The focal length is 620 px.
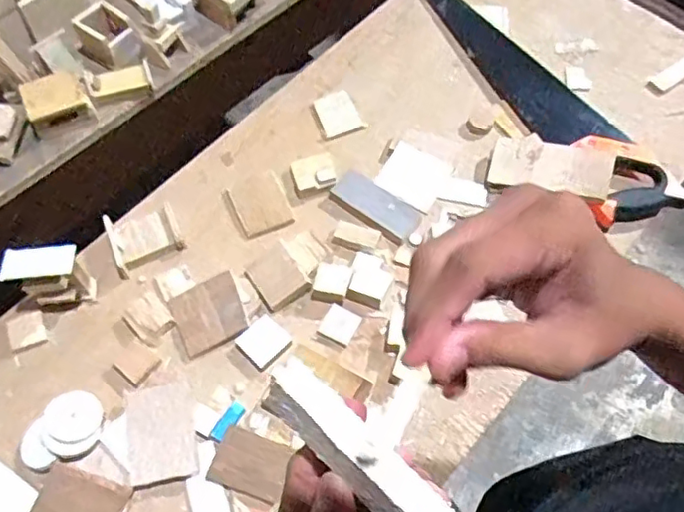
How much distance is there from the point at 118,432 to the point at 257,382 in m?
0.158

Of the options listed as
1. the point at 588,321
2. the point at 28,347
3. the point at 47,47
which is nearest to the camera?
the point at 588,321

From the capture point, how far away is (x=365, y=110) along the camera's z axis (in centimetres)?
89.1

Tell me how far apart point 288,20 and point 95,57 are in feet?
1.013

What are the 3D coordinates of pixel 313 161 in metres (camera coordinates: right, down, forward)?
(-0.039, -0.128, 0.838)

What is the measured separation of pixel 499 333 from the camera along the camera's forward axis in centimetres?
25.4

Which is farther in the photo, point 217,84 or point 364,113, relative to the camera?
point 217,84

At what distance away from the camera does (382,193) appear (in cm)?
81.9

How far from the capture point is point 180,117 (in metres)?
1.000

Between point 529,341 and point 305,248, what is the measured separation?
1.761 feet

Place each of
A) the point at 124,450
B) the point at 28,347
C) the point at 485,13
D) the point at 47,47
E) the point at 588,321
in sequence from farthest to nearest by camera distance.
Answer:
the point at 485,13 > the point at 47,47 > the point at 28,347 > the point at 124,450 > the point at 588,321

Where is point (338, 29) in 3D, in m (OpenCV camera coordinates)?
(-0.007, -0.399, 1.087)

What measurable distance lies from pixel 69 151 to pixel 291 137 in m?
0.300

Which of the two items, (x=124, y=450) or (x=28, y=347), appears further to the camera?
(x=28, y=347)

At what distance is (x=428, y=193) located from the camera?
0.822 meters

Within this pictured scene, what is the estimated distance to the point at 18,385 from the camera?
71.2 cm

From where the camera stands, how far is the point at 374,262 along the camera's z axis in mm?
772

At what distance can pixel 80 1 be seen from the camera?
86.6 centimetres

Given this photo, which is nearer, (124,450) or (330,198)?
(124,450)

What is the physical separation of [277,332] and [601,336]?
1.673 ft

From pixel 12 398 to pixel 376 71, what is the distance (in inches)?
25.73

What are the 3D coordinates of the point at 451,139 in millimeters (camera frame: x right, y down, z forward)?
(153, -162, 857)

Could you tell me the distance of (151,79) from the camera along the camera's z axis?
868 mm
